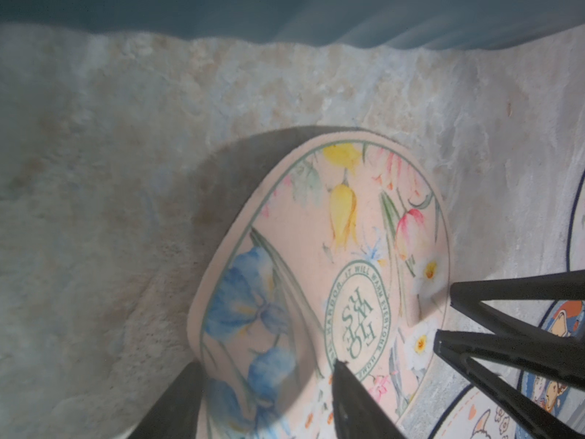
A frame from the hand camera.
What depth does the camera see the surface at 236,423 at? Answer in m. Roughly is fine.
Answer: 0.10 m
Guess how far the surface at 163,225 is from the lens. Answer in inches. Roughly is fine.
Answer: 3 in
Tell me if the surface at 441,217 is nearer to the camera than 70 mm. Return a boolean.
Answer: False
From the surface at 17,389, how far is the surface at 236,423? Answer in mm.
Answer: 75 mm
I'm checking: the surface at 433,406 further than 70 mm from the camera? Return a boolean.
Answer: True
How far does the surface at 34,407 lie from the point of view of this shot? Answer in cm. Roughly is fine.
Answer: 6 cm
